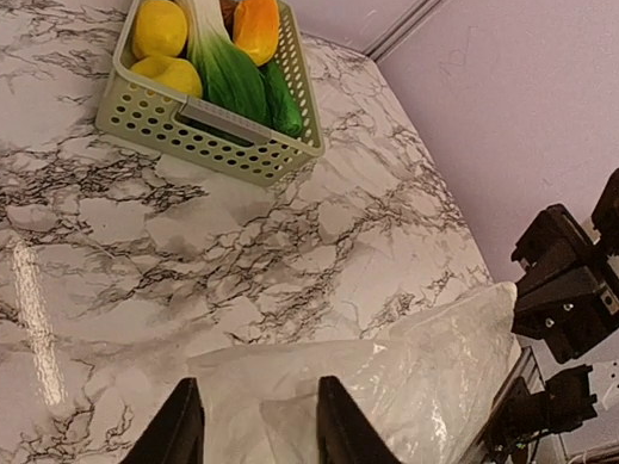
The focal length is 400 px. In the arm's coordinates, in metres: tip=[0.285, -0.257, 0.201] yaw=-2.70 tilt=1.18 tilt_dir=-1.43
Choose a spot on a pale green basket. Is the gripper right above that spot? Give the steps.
Pale green basket: pixel (142, 111)
Where the gripper would land: (93, 416)
Offset right in the image ≈ -0.014 m, ignoring height (the point only appears right of the landing spot because of the viewpoint)
Offset up in the image ≈ 0.231 m
Image right, in the arm's axes = (cos(yaw), sin(yaw)) = (cos(-2.70), sin(-2.70)) = (-0.904, -0.427)
Image up, in the arm's axes = (-sin(yaw), cos(yaw)) = (0.427, -0.904)
Move = offset right · image right + offset up · image up = -0.014 · (-0.904, -0.427) + 0.231 · (0.427, -0.904) = (0.111, -0.203) m
New position = tip + move = (0.285, -0.257) + (0.111, -0.203) = (0.396, -0.460) m
Length of the move = √(0.111² + (-0.203)²) = 0.231 m
Lined up (within 0.02 m)? 0.231 ≥ 0.02, so no
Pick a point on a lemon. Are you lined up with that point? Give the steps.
Lemon: pixel (175, 73)
Where the gripper would land: (93, 416)
Offset right in the image ≈ -0.001 m
Offset up in the image ≈ 0.264 m
Image right, in the arm's axes = (cos(yaw), sin(yaw)) = (cos(-2.70), sin(-2.70)) = (-0.904, -0.427)
Image up, in the arm's axes = (-sin(yaw), cos(yaw)) = (0.427, -0.904)
Move = offset right · image right + offset up · image up = -0.001 · (-0.904, -0.427) + 0.264 · (0.427, -0.904) = (0.114, -0.238) m
New position = tip + move = (0.285, -0.257) + (0.114, -0.238) = (0.399, -0.495) m
Length of the move = √(0.114² + (-0.238)²) = 0.264 m
Lined up (within 0.02 m)? 0.264 ≥ 0.02, so no
